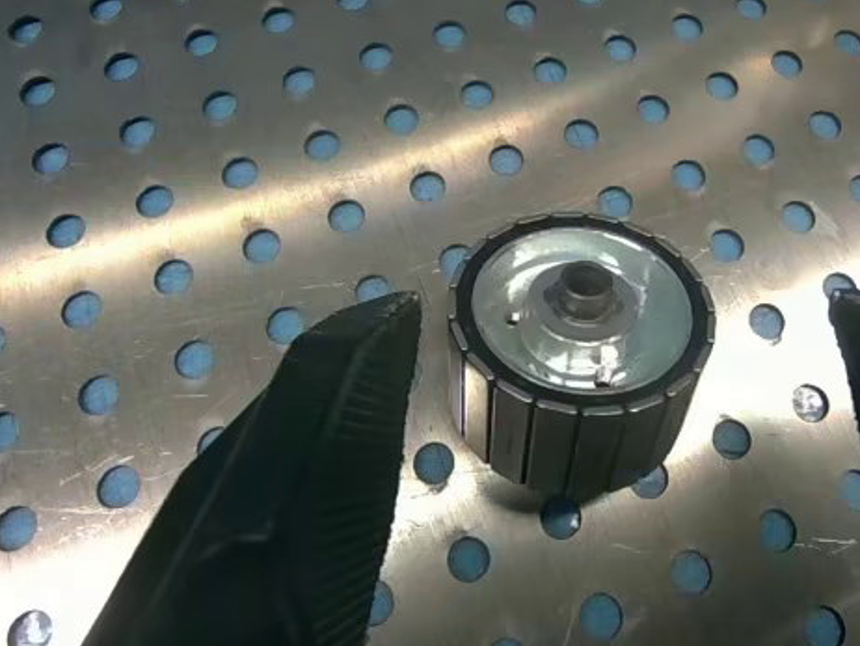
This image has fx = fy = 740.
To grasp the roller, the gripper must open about 39 millimeters.
